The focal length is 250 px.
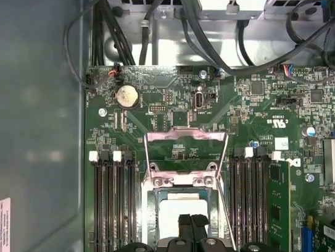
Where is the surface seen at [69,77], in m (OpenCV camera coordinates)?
(-0.080, -0.040, 0.204)

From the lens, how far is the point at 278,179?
7.98 inches

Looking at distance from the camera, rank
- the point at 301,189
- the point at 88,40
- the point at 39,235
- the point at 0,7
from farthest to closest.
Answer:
the point at 88,40, the point at 301,189, the point at 39,235, the point at 0,7

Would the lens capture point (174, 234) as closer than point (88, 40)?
Yes

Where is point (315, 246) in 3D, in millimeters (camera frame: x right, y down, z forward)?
(129, 105, 205)

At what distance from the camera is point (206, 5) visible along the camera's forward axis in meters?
0.153

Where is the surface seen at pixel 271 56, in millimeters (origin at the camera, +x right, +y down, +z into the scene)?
(107, -70, 247)

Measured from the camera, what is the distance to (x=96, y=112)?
0.231 metres

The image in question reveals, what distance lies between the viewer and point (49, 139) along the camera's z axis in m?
0.169

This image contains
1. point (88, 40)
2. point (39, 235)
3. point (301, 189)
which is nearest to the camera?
point (39, 235)

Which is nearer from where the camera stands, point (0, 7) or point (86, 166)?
point (0, 7)

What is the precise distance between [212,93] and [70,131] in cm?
12.7

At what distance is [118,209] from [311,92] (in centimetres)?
21.3

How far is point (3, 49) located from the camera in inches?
4.90

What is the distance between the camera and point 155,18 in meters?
0.250

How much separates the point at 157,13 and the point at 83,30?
0.241 feet

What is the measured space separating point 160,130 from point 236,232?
11.7 centimetres

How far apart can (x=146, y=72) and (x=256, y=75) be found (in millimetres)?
105

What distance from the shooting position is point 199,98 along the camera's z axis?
21.8 centimetres

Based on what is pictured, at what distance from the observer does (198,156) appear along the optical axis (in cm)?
22.7

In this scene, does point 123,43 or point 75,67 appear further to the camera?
point 123,43

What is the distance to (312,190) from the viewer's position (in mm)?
224

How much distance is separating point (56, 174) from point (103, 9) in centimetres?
16.1
